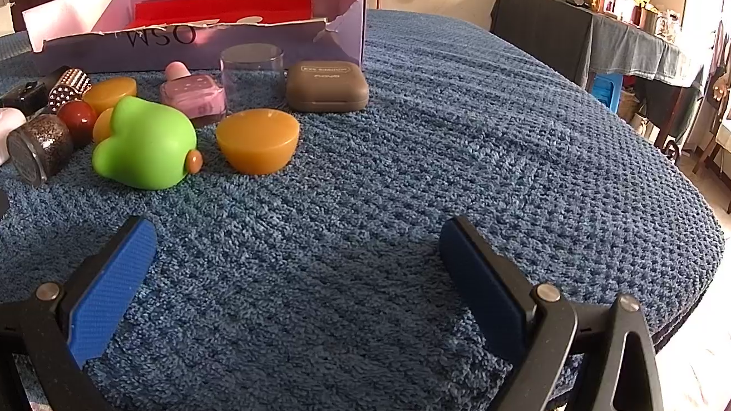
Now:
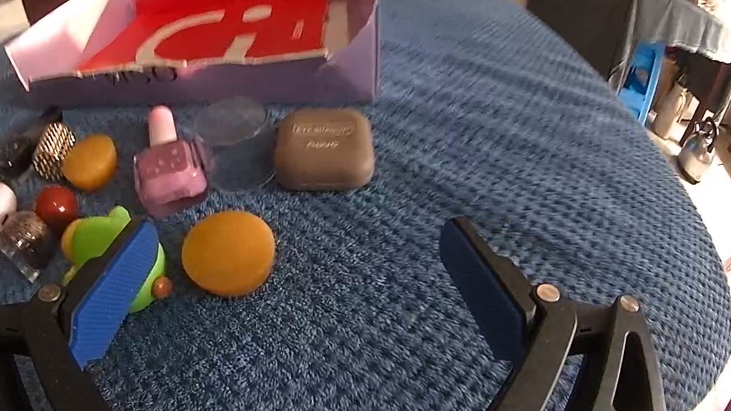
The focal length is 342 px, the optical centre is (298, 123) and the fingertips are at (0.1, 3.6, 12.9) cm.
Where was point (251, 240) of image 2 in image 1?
[279, 121]
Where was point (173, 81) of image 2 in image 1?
[190, 43]
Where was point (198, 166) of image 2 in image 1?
[221, 87]
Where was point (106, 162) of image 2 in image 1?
[128, 92]
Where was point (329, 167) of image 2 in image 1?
[333, 91]
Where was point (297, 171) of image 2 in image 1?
[308, 93]
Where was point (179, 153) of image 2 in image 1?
[204, 80]
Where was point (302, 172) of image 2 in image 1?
[312, 94]
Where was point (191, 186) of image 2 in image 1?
[215, 102]
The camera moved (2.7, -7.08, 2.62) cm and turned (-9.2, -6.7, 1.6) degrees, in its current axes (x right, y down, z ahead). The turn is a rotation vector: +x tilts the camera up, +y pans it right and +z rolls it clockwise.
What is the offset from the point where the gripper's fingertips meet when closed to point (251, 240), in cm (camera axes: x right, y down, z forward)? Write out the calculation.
Same point in image 1: (279, 121)
Lens distortion: small
With the camera's turn undone = (279, 121) rotated by (9.2, 6.7, -1.6) degrees = (318, 65)
Disparity in y = 65 - 240 = -175 px
Pixels from centre = 65 - 123 = -58 px
Depth = (focal length × move down - pixels from centre × move ahead) / disparity = (342 × (-7.08) - (-58) × 2.62) / (-175) = (-2421.36 - (-151.96)) / (-175) = -2269.4 / (-175) = 13.0 cm
Right of the camera ≈ -1.9 cm
Down from the camera ≈ 4.7 cm
Offset = (right, down, depth) - fingertips = (-1.9, 4.7, 13.0) - (0.1, 3.6, 12.9) = (-2.0, 1.1, 0.1) cm
Would closing now pinch that exact spot? maybe
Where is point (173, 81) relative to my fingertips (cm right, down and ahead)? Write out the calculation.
Same point in image 1: (190, 43)
Lens distortion: small
With the camera's turn undone = (190, 43) rotated by (9.2, 6.7, -1.6) degrees = (225, -12)
Disparity in y = -12 - 81 = -93 px
Pixels from centre = -12 - 123 = -135 px
Depth = (focal length × move down - pixels from centre × move ahead) / disparity = (342 × (-7.08) - (-135) × 2.62) / (-93) = (-2421.36 - (-353.7)) / (-93) = -2067.66 / (-93) = 22.2 cm
Right of the camera ≈ -8.5 cm
Down from the camera ≈ -2.9 cm
Offset = (right, down, depth) - fingertips = (-8.5, -2.9, 22.2) - (0.1, 3.6, 12.9) = (-8.6, -6.5, 9.3) cm
Would closing now pinch that exact spot? no
